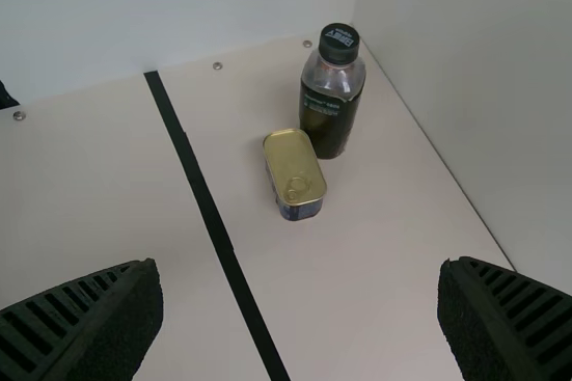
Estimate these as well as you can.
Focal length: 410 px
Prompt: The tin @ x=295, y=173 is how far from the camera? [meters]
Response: Its depth is about 0.465 m.

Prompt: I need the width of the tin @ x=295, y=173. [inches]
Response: That'd be about 2.3 in.

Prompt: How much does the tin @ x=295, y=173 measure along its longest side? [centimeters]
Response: My estimate is 10.7 cm.

